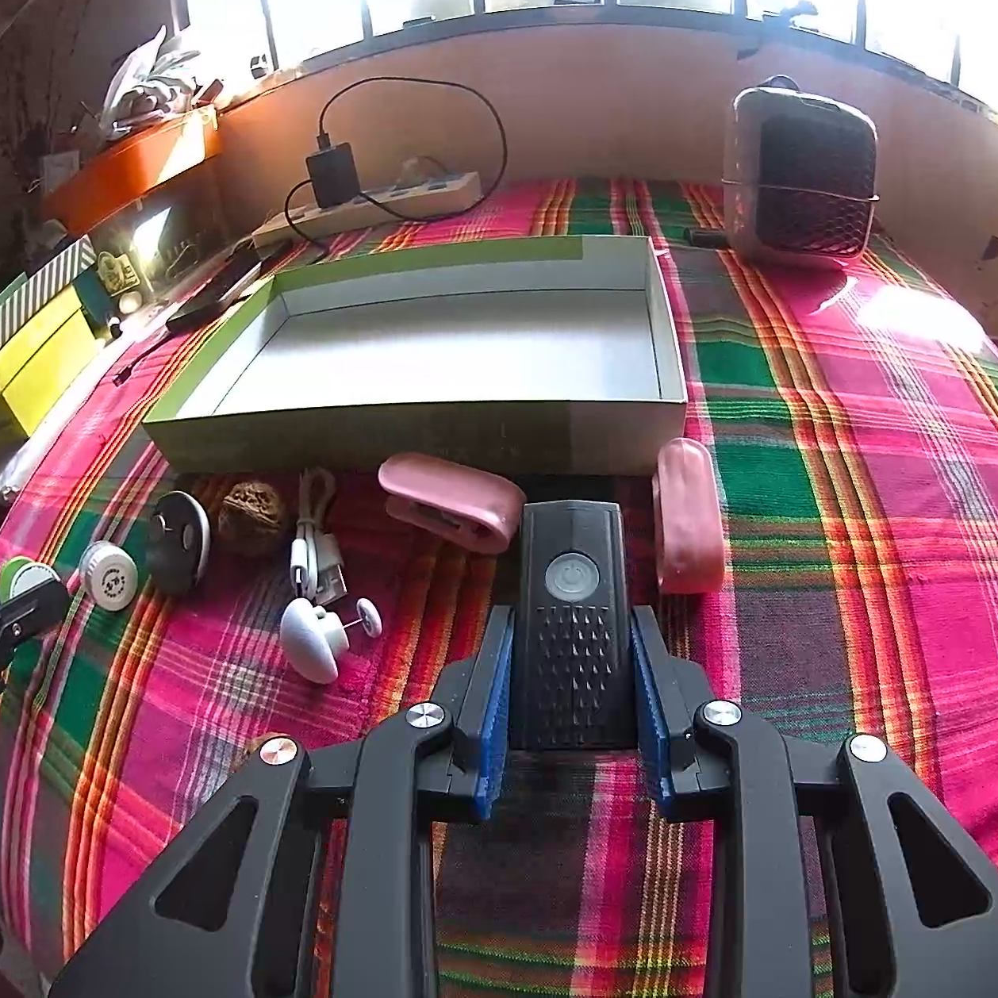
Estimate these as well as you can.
**how wide the black grater-like block at <571, 645> is?**
About 2.5cm.

**Now determine: the black grater-like block at <571, 645> or the box at <500, 355>, which is farther from the camera?**
The box.

